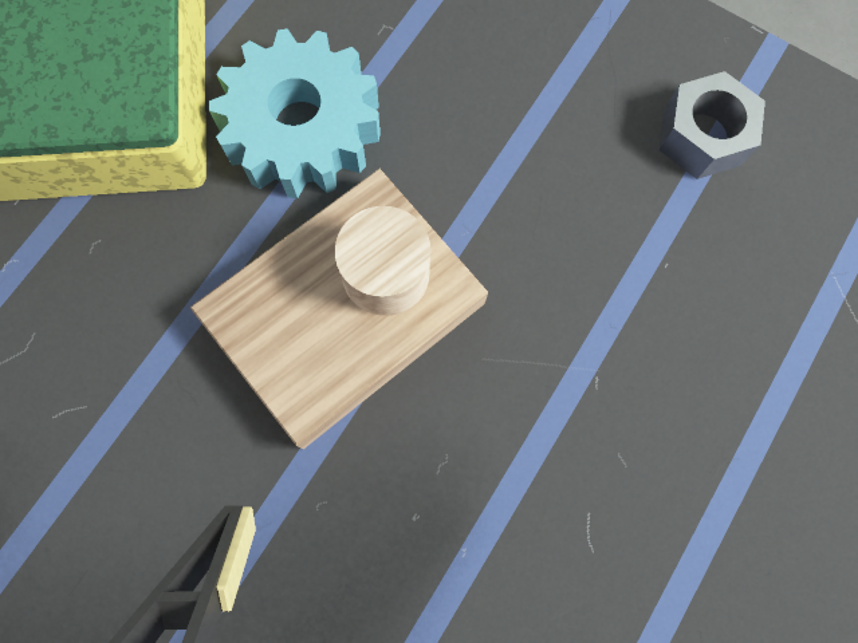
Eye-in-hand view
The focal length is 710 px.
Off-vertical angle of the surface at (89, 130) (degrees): 90
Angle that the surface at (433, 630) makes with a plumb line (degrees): 90
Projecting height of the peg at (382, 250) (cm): 1.9
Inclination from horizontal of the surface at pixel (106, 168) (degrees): 90
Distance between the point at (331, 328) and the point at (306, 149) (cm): 5.4
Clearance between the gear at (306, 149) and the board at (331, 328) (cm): 0.8
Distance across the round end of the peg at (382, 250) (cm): 2.4
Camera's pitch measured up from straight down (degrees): 14
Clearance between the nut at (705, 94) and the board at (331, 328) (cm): 7.5
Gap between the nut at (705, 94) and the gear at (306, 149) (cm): 8.7
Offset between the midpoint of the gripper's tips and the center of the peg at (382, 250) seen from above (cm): 7.2
